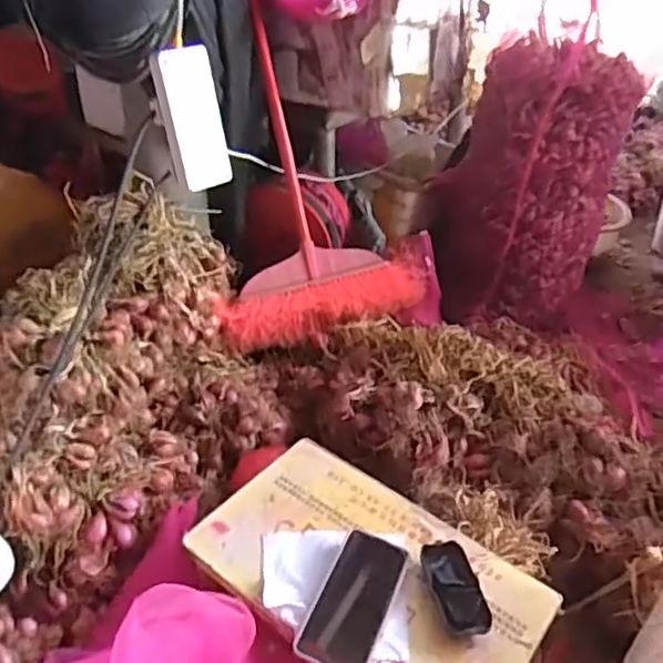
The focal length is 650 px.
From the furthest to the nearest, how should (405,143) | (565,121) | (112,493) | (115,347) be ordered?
(405,143), (565,121), (115,347), (112,493)

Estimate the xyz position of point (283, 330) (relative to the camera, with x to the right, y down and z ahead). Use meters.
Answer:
(-0.088, -0.001, 1.183)

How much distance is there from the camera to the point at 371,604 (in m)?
0.717

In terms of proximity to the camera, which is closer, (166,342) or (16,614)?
(16,614)

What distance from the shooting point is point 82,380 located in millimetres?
890

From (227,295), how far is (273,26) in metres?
0.506

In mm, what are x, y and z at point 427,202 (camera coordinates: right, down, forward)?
(231, -311, 1561)

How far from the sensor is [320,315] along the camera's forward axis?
120.1 centimetres

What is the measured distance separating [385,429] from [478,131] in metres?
0.810

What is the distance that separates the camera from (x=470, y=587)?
70.9 cm

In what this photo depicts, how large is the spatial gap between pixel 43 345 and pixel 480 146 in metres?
1.000

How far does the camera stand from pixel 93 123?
1800 mm

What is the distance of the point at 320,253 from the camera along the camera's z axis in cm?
121.0

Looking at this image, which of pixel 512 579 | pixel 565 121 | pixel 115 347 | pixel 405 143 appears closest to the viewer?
pixel 512 579

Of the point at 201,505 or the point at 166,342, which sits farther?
the point at 166,342

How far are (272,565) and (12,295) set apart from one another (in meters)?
0.531

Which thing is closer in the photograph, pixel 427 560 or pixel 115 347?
pixel 427 560

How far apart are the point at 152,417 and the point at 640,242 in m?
1.715

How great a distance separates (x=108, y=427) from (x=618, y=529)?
26.87 inches

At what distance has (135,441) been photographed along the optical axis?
0.906 meters

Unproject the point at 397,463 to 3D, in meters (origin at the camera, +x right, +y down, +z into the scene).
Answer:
(0.096, 0.194, 0.946)

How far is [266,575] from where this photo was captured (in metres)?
0.736

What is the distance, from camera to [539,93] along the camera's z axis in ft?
4.157
